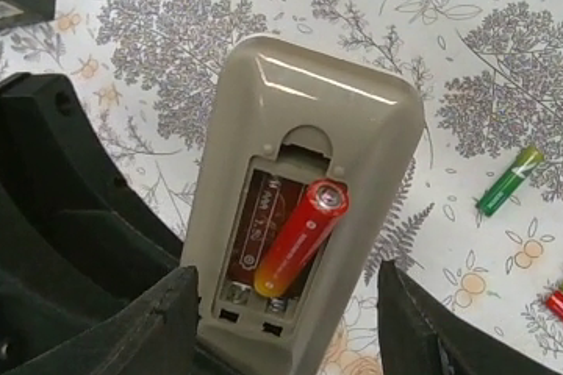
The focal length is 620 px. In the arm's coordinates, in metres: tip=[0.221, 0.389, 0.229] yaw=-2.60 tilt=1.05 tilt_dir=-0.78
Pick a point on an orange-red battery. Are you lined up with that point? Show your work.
Orange-red battery: at (321, 205)
Spot straight below the gripper: (306, 282)
Gap right in the image ≈ 0.011 m
Gap up in the image ≈ 0.018 m
Image right, in the arm's axes = (cos(yaw), sin(yaw)) = (cos(-2.60), sin(-2.60)) = (-0.857, -0.516)
Image up, in the arm's axes = (-sin(yaw), cos(yaw)) = (0.516, -0.857)
Move = gap right * image right + gap up * image up = 0.011 * (-0.857, -0.516) + 0.018 * (0.516, -0.857) = (0.000, -0.021) m
New position = tip + move = (0.221, 0.389) + (0.000, -0.021) = (0.221, 0.368) m
Distance to move = sqrt(0.000^2 + (-0.021)^2) = 0.021 m
Lined up (within 0.02 m)? 0.021 >= 0.02, so no
